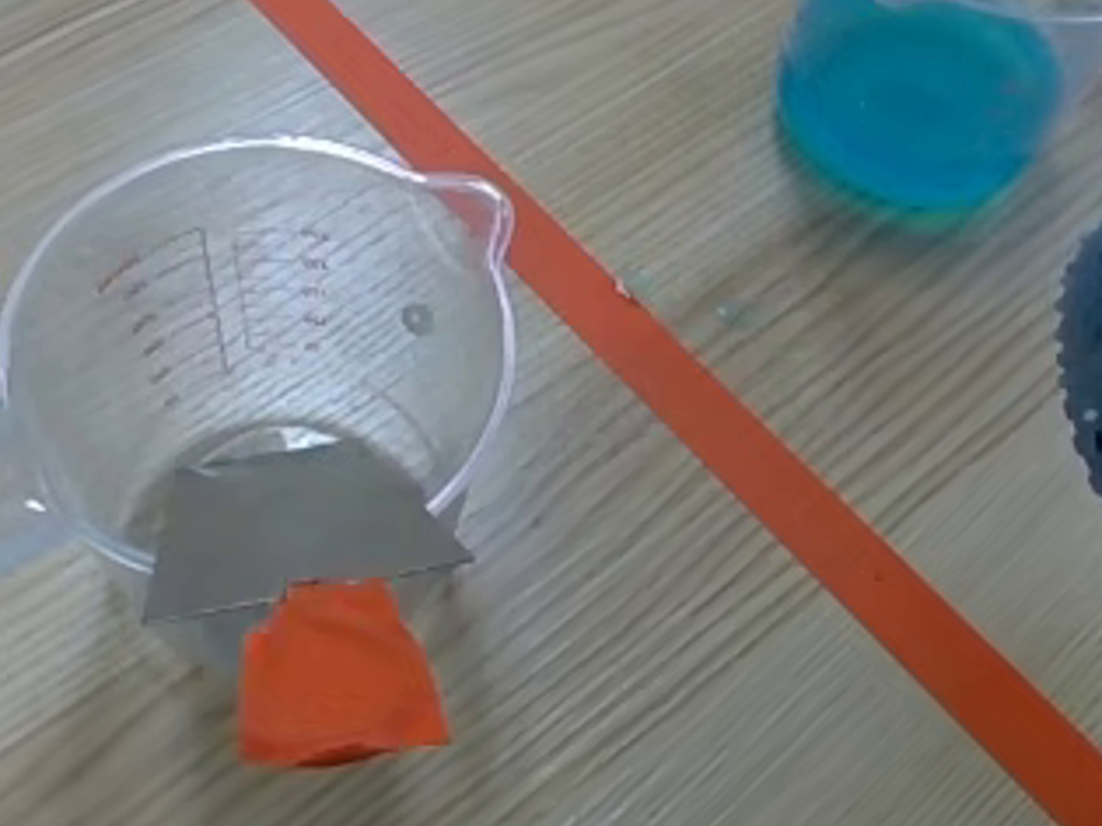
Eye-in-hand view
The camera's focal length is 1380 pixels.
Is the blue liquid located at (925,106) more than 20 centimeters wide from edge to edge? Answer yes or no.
No.
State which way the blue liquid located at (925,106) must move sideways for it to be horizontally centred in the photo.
Left.
